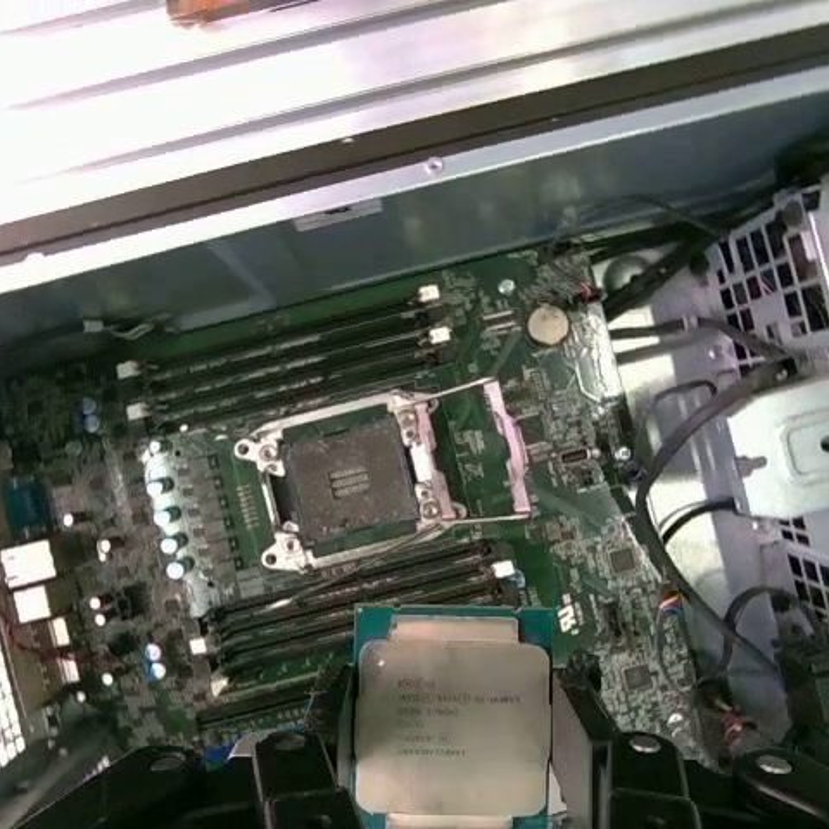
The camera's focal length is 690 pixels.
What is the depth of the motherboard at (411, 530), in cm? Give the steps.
Real size ≈ 28.3 cm
Edges: (45, 610), (626, 484)
Size in the image = √((626 - 45)² + (610 - 484)²) = 595 px
Distance = focal length × real size / size in the image = 690 × 28.3 / 595 = 32.8 cm
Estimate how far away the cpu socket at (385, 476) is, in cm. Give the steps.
Real size ≈ 7.3 cm
Edges: (366, 398), (402, 542)
Size in the image = √((402 - 366)² + (542 - 398)²) = 148 px
Distance = focal length × real size / size in the image = 690 × 7.3 / 148 = 34.0 cm
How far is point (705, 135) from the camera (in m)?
0.24
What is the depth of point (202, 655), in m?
0.32
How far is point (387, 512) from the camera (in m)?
0.34
